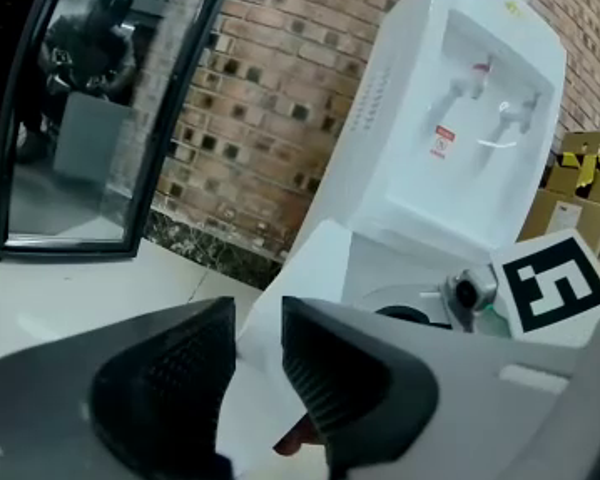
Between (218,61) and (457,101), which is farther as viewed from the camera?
(218,61)

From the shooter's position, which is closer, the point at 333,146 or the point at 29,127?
the point at 29,127

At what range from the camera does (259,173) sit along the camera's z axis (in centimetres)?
71.4

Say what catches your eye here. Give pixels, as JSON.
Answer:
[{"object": "black-framed glass panel", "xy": [106, 64]}]

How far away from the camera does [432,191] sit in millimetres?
361

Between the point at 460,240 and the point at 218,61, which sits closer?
the point at 460,240

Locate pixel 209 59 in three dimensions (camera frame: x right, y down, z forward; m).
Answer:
(-0.254, -0.520, 0.574)

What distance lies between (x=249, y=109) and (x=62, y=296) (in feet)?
2.23

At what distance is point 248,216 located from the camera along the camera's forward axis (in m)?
0.76

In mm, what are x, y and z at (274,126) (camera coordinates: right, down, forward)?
(-66, -321, 663)

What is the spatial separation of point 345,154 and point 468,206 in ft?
0.78

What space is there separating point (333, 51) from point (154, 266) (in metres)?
0.82

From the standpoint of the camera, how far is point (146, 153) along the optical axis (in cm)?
51.2

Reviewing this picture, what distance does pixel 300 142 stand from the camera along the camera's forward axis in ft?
2.25

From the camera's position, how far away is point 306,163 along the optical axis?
70.8cm

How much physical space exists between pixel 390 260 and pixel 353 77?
53.3 centimetres

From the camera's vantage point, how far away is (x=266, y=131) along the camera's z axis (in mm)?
668

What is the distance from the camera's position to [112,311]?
47.5 centimetres
